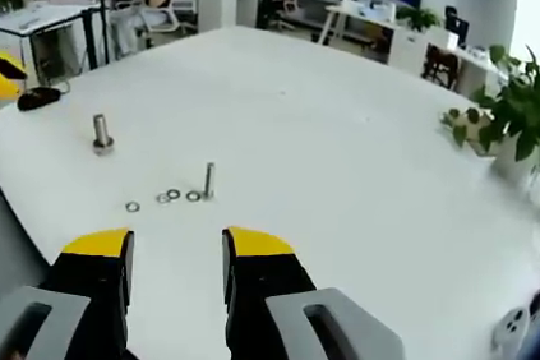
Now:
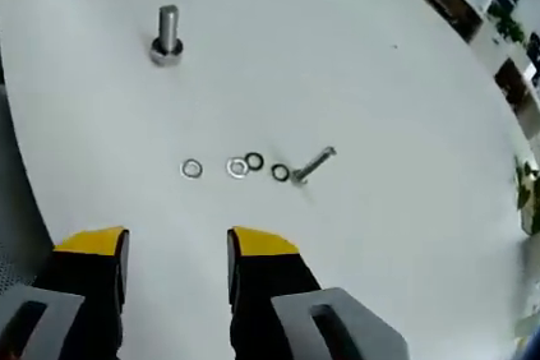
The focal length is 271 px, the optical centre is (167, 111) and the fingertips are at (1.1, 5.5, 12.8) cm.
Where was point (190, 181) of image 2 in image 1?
[132, 214]
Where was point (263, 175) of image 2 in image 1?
[181, 200]
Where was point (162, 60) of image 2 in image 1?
[102, 151]
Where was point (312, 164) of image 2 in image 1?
[206, 182]
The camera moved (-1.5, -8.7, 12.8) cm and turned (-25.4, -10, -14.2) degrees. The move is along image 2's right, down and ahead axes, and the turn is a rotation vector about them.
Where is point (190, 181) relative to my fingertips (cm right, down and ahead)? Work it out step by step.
Match in image 1: (132, 214)
Lens distortion: small
With the camera's turn undone = (132, 214) rotated by (25.4, 10, 14.2) degrees = (172, 85)
Shift in y = 85 - 181 = -96 px
Pixels from centre = 85 - 111 = -26 px
Depth = (focal length × move down - pixels from centre × move ahead) / shift = (271 × (-8.7) - (-26) × 12.8) / (-96) = (-2357.7 - (-332.8)) / (-96) = -2024.9 / (-96) = 21.1 cm
Right of the camera ≈ 1.9 cm
Down from the camera ≈ 5.6 cm
From the fingertips = (right, down, depth) - fingertips = (1.9, 5.6, 21.1) - (1.1, 5.5, 12.8) = (0.8, 0.1, 8.3) cm
If I closed now, would that point be between the fingertips? no
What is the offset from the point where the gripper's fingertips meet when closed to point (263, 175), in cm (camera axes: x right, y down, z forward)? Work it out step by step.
Match in image 1: (181, 200)
Lens distortion: small
With the camera's turn undone = (181, 200) rotated by (25.4, 10, 14.2) degrees = (221, 85)
Shift in y = 85 - 175 = -90 px
Pixels from centre = 85 - 111 = -26 px
Depth = (focal length × move down - pixels from centre × move ahead) / shift = (271 × (-8.7) - (-26) × 12.8) / (-90) = (-2357.7 - (-332.8)) / (-90) = -2024.9 / (-90) = 22.5 cm
Right of the camera ≈ 8.6 cm
Down from the camera ≈ 5.7 cm
From the fingertips = (right, down, depth) - fingertips = (8.6, 5.7, 22.5) - (1.1, 5.5, 12.8) = (7.5, 0.2, 9.7) cm
If I closed now, would that point be between the fingertips? no
